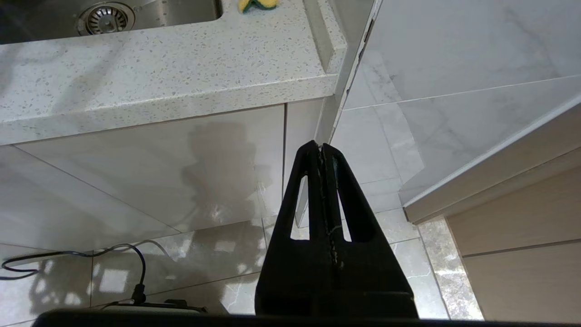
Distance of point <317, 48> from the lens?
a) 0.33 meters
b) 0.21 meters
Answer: a
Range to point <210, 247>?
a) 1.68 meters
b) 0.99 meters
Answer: b
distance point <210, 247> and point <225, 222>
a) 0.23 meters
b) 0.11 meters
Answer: b
